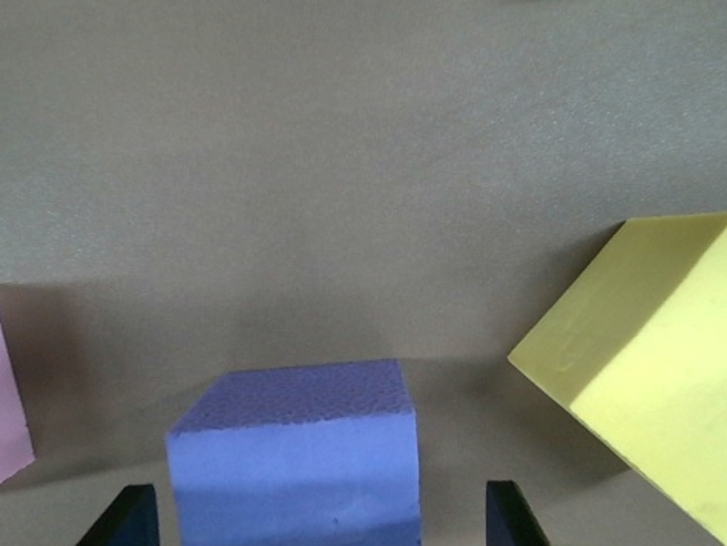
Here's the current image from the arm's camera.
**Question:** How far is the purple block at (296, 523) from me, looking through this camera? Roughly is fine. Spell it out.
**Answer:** Fourteen centimetres.

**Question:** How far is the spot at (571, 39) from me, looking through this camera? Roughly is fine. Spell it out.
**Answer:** Nineteen centimetres.

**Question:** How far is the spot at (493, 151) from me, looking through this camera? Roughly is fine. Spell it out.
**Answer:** Twenty centimetres.

